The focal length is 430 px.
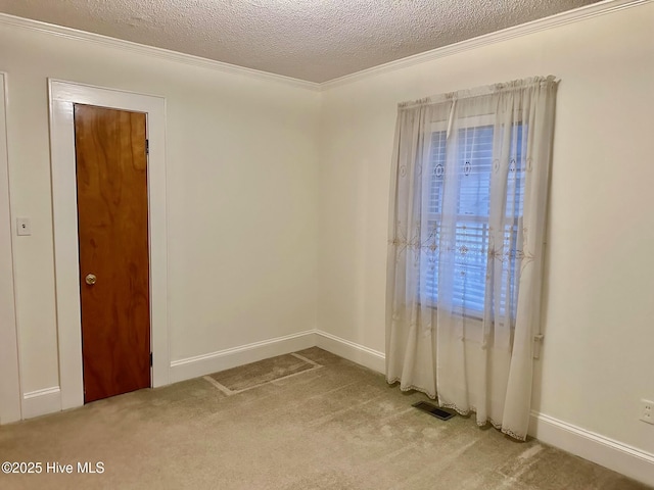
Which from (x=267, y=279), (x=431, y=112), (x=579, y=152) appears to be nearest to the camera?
(x=579, y=152)

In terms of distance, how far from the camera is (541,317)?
8.85ft

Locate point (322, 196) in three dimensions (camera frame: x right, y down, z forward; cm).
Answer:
(-5, -49, 432)

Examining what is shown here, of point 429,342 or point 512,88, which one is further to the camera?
point 429,342

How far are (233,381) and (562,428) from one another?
94.1 inches

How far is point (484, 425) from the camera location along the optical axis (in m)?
2.88

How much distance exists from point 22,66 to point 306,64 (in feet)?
6.46

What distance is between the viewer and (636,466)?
92.3 inches

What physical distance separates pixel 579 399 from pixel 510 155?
5.00 ft

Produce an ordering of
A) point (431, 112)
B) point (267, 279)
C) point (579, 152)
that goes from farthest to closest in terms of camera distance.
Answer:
point (267, 279)
point (431, 112)
point (579, 152)

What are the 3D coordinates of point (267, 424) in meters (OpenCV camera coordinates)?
(-0.40, 1.19, 2.88)

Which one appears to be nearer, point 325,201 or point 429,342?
point 429,342

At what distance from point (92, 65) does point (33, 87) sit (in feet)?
1.33

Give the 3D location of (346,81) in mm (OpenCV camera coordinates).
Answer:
(182, -1496, 3941)

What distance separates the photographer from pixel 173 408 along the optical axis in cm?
307

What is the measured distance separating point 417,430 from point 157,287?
2.18 metres

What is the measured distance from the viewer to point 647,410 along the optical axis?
7.59 ft

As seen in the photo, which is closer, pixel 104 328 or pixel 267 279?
pixel 104 328

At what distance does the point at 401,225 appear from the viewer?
3369mm

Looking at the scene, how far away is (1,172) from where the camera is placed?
8.91ft

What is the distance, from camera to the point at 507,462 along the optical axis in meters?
2.48

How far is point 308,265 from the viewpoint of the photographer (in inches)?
172

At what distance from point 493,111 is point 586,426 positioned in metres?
2.00
